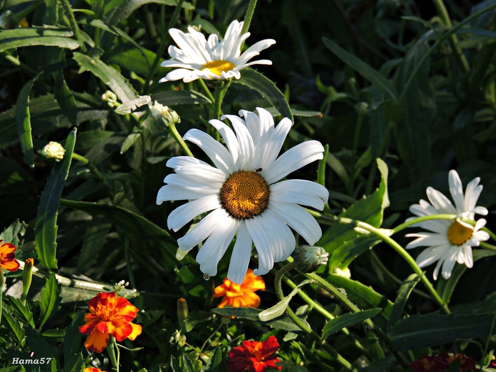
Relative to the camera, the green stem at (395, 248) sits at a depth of 18.7 in.
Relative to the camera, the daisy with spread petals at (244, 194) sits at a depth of 16.0 in.
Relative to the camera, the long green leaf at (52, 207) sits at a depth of 18.2 in.
